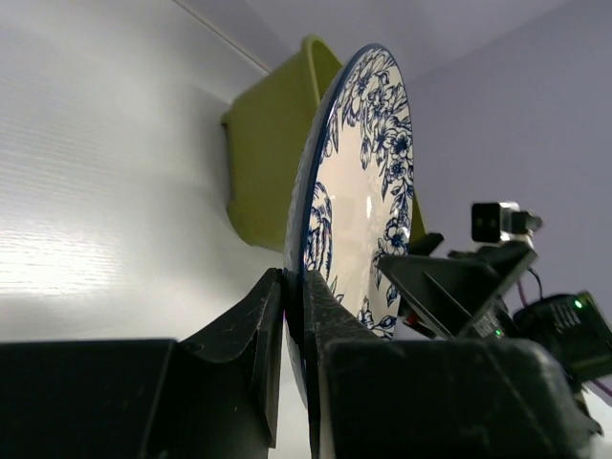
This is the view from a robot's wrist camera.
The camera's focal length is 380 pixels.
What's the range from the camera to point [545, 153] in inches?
29.2
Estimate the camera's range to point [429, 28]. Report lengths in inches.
29.1
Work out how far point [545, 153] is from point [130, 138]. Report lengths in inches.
29.6
